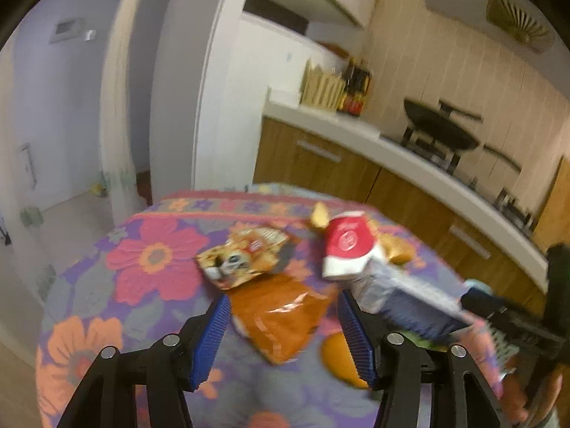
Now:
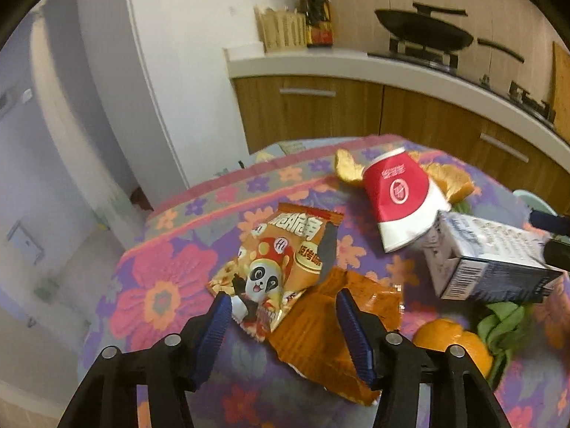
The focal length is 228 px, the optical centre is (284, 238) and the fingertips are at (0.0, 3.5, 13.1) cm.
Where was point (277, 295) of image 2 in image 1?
[243, 271]
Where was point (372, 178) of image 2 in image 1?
[331, 226]
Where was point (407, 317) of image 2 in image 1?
[327, 322]
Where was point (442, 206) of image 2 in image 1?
[380, 262]
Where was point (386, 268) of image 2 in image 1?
[321, 288]
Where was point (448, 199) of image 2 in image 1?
[389, 259]
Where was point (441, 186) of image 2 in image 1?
[387, 249]
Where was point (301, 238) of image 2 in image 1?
[270, 243]
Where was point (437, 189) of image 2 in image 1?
[380, 249]
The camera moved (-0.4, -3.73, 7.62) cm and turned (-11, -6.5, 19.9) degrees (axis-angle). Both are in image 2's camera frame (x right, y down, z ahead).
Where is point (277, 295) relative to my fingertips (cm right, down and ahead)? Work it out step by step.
In image 1: (243, 271)
Lens distortion: small
Corrected for the turn = (243, 271) rotated by (11, 6.5, -19.9) degrees = (275, 235)
Shift in y = 235 - 295 = -60 px
Pixels from centre = 235 - 238 = -3 px
Depth = (focal length * move down - pixels from centre * move ahead) / shift = (228 * (-3.73) - (-3) * 7.62) / (-60) = (-850.44 - (-22.86)) / (-60) = -827.58 / (-60) = 13.8 cm
Right of the camera = (x - centre x) * depth / focal length = (277 - 284) * 13.8 / 228 = -0.4 cm
Down from the camera = (y - centre y) * depth / focal length = (295 - 238) * 13.8 / 228 = 3.5 cm
From the fingertips = (right, down, depth) - fingertips = (-0.4, 3.5, 13.8) - (0.0, 3.5, 13.1) = (-0.4, 0.0, 0.7) cm
Between the fingers? maybe
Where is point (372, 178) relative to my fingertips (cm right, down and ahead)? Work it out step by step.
In image 1: (331, 226)
Lens distortion: too large to triangulate
Depth ~ 17.5 cm
Right of the camera ~ 7.3 cm
Down from the camera ~ -5.0 cm
From the fingertips = (right, down, depth) - fingertips = (7.3, -5.0, 17.5) - (0.0, 3.5, 13.1) = (7.3, -8.5, 4.4) cm
Between the fingers? no
